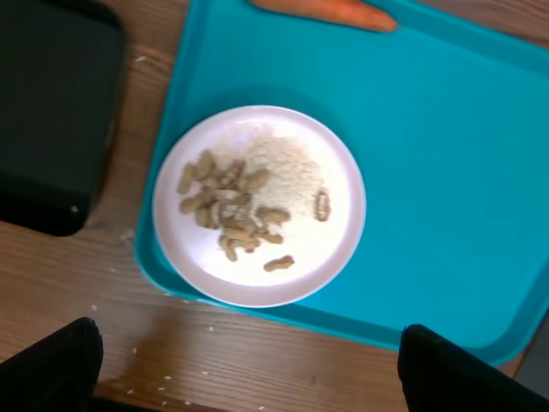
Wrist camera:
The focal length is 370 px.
Query: Where should a robot be, left or right of the carrot, to push it away from the side edge of the picture it's nearest?
Result: right
Query: Relative to the gripper in the camera image, which side does the carrot leave unoccupied, right or left?
Result: left
